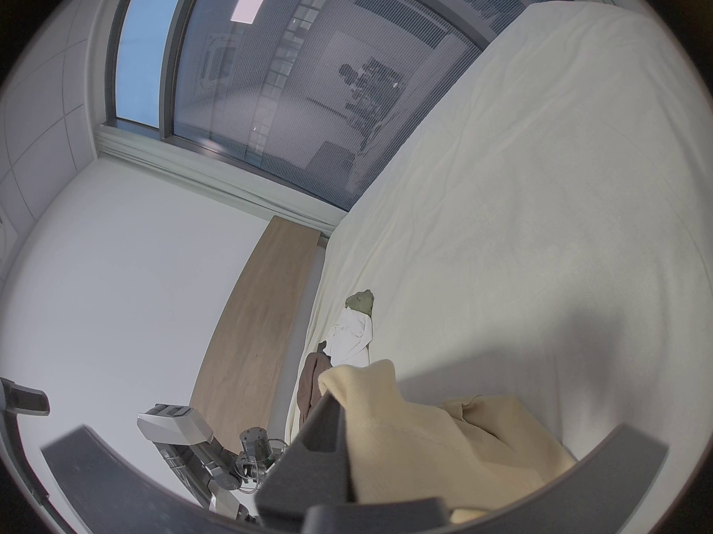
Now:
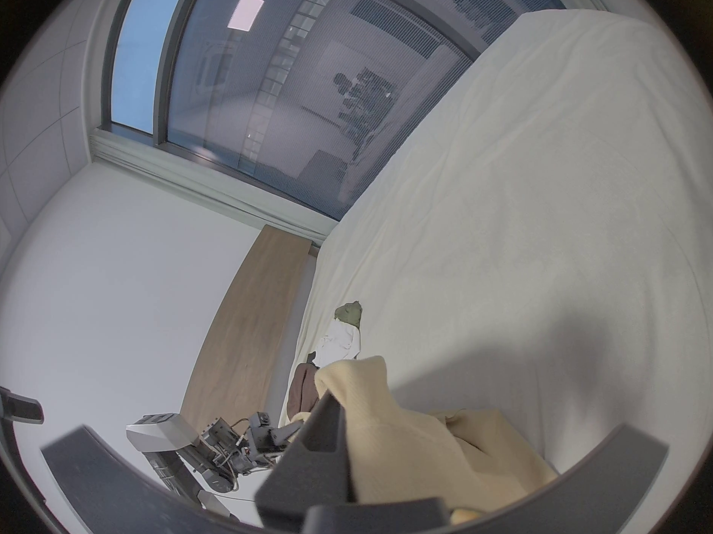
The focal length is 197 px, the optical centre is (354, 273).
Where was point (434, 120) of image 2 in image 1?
[444, 108]
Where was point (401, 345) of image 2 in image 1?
[415, 332]
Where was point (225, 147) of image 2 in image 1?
[232, 139]
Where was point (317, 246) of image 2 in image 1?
[326, 236]
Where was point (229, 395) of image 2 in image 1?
[239, 385]
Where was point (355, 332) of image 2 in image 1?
[367, 320]
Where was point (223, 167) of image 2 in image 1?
[230, 159]
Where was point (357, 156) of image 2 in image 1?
[365, 147]
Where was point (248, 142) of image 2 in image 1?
[254, 135]
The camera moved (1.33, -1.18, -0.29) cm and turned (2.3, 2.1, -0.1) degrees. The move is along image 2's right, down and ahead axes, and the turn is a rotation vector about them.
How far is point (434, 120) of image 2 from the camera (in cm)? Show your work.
Same point in image 1: (444, 108)
Lens distortion: too large to triangulate
Depth ~ 61.7 cm
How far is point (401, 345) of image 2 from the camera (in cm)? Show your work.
Same point in image 1: (415, 332)
Lens distortion: small
Without the rotation = (415, 332) rotated by (-2.3, -2.1, 0.1) degrees = (408, 340)
Shift in x = 408 - 401 = 7 px, too small to triangulate
Depth ~ 37.3 cm
